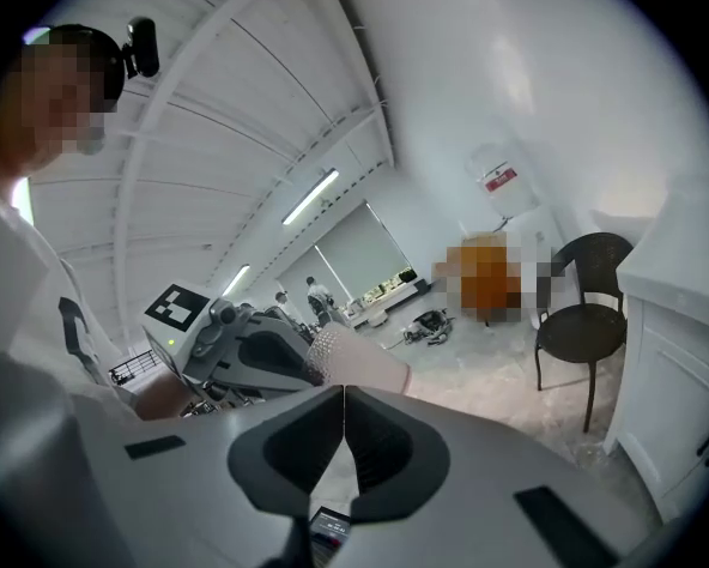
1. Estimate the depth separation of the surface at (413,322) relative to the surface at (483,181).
161 cm
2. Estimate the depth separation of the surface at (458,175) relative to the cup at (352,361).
156 cm
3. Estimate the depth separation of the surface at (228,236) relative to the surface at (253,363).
247 cm
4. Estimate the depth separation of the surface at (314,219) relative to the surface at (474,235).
200 cm
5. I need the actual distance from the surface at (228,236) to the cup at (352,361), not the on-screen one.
337 cm
